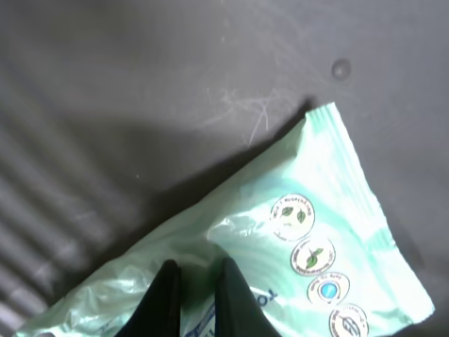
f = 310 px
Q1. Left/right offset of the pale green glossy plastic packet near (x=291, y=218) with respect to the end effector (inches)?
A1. Maybe 1.3 in to the right.

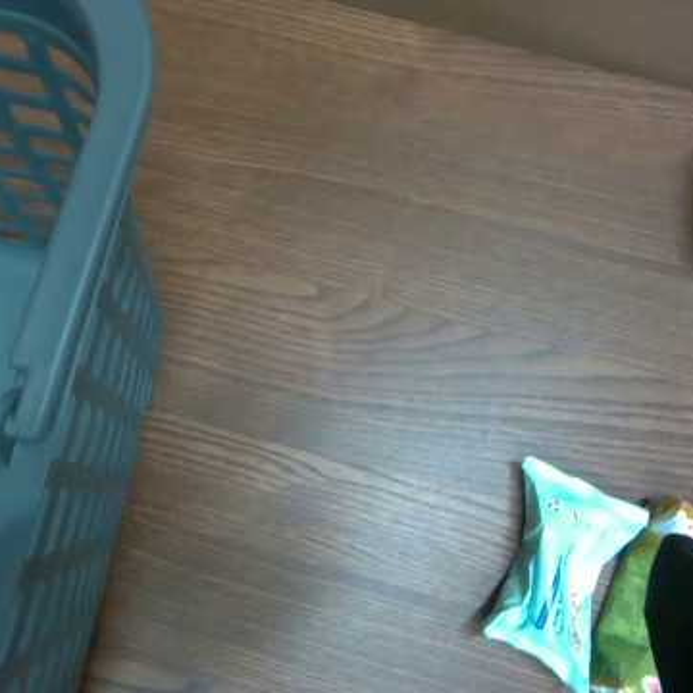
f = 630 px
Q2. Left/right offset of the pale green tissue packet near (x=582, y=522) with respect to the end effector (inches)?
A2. Maybe 7.0 in to the right.

